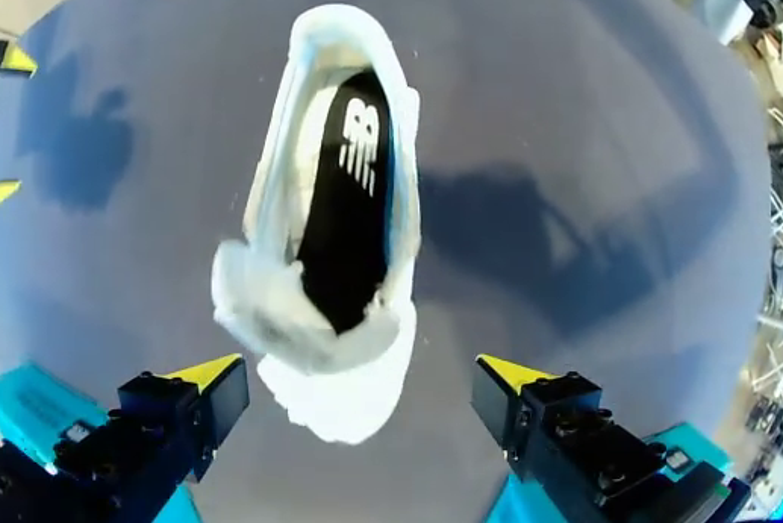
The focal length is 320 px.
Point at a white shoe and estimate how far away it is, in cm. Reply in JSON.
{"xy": [324, 185], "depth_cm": 19.7}
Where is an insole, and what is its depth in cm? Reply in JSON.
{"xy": [358, 129], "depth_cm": 19.2}
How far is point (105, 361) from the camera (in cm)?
27.9
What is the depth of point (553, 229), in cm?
23.5
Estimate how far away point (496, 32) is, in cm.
22.2
